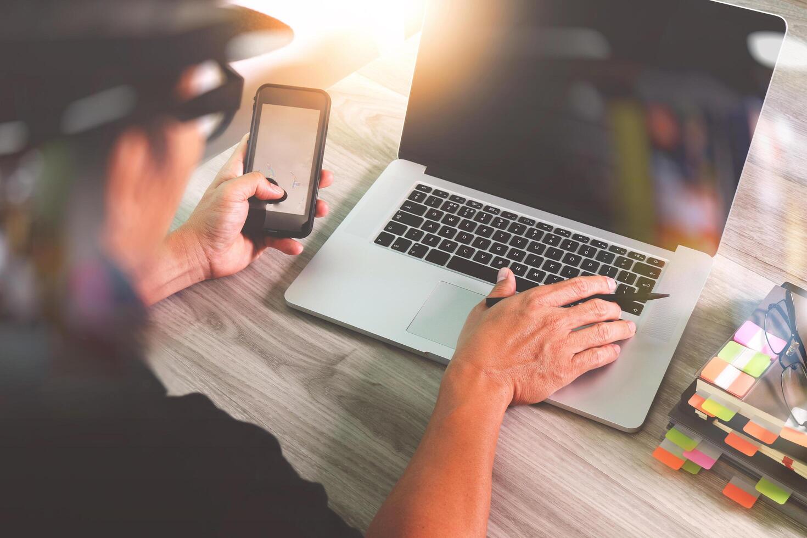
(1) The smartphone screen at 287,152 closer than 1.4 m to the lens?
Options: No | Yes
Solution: Yes
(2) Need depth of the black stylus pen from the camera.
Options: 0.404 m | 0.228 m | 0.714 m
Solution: 0.714 m
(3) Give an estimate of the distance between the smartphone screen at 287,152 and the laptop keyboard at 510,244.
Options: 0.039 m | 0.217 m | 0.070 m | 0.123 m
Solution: 0.217 m
